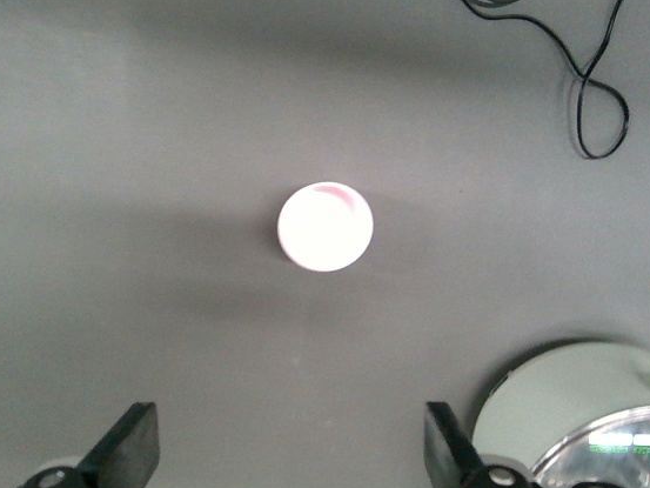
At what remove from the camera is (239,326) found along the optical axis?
1.614 feet

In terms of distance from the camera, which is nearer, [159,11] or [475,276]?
[159,11]

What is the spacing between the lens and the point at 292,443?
52.6cm

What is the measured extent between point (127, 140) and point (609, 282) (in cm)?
51.1

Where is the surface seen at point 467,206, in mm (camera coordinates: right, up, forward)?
(141, 37, 459)

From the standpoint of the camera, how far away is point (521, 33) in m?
0.422

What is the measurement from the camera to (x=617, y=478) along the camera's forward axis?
47.7 cm

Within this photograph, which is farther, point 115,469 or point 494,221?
point 494,221

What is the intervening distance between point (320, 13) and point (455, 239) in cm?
25.1

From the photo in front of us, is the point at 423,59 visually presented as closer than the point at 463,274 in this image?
Yes

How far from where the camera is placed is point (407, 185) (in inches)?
17.89

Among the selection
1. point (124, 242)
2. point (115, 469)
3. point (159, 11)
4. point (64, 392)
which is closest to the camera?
point (115, 469)

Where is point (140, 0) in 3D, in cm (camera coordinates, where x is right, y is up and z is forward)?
(-17.1, 22.5, 41.9)

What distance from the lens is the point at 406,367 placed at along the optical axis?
501mm

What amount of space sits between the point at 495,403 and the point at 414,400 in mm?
86

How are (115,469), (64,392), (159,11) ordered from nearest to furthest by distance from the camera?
(115,469), (159,11), (64,392)

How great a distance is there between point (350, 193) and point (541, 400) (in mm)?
266

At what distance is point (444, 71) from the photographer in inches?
16.93

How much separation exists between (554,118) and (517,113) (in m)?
0.035

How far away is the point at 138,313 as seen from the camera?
490 mm

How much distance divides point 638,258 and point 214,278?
17.20 inches

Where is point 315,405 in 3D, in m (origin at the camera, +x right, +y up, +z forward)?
(-0.011, -0.184, 0.513)

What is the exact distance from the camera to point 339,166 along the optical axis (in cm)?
45.1
